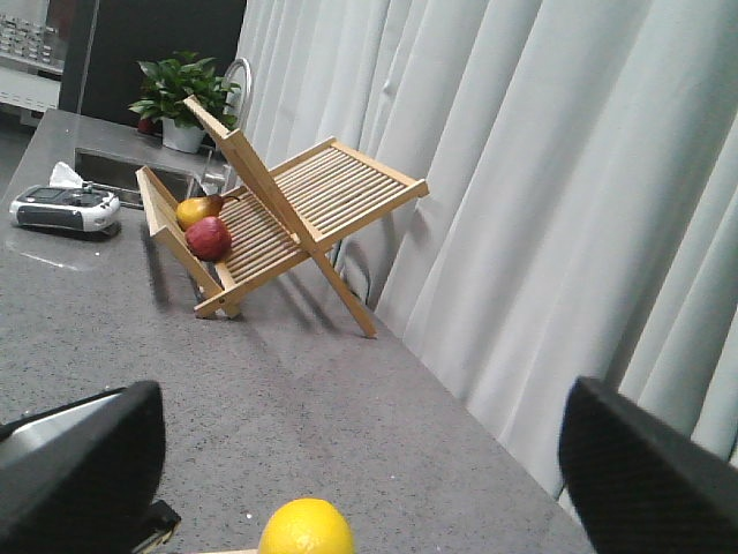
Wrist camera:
Q: Which way, and how far, should the hand shift sideways to be centered on the lemon at (308, 525)?
A: left: 4.0 cm
Q: how much further forward from fingertips to the lemon at (308, 525)
A: 19.3 cm
Q: Seen from my wrist camera, is the lemon at (308, 525) above or below my line, and how far?
A: down: 22.2 cm
